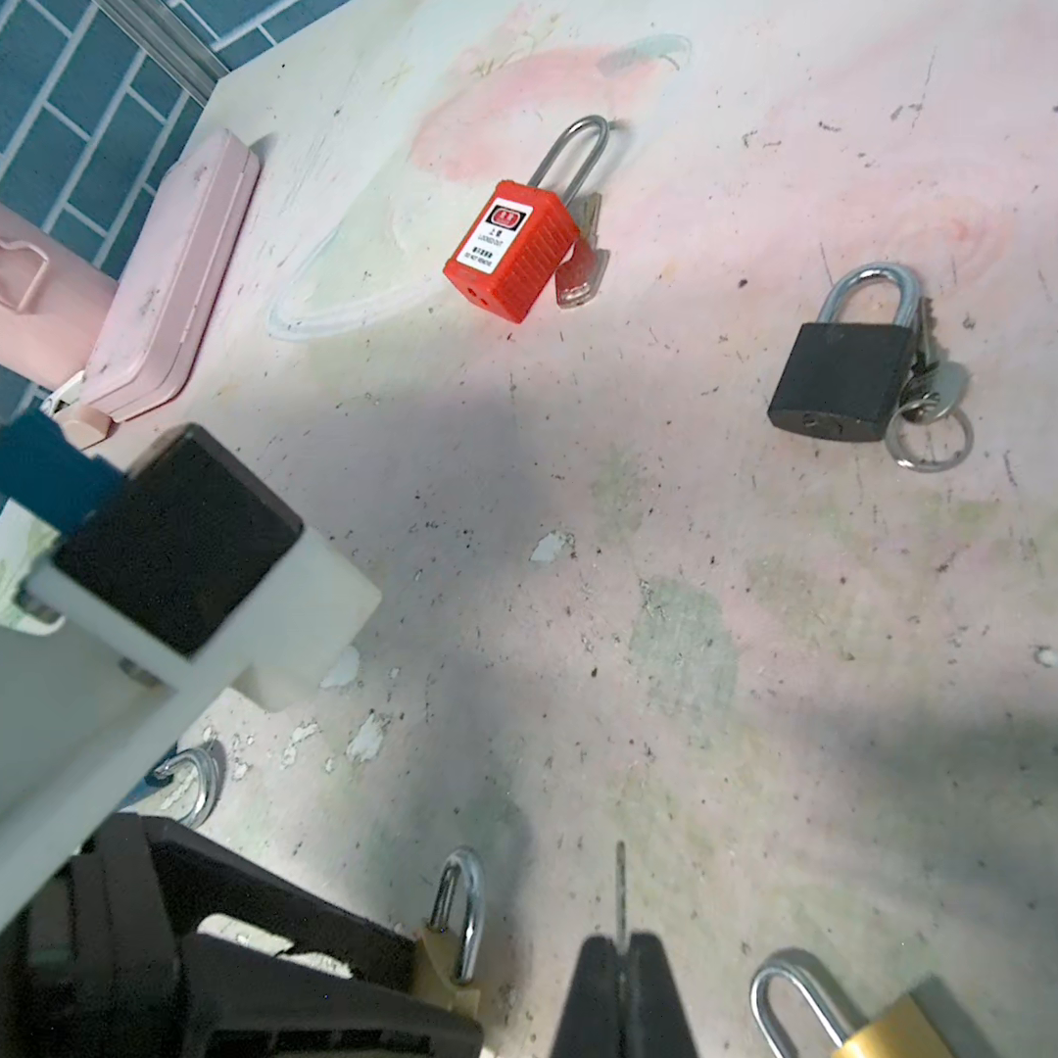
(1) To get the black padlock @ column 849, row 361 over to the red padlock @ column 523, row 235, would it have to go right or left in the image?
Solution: left
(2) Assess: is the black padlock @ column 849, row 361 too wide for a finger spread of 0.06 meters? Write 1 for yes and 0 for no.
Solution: 0
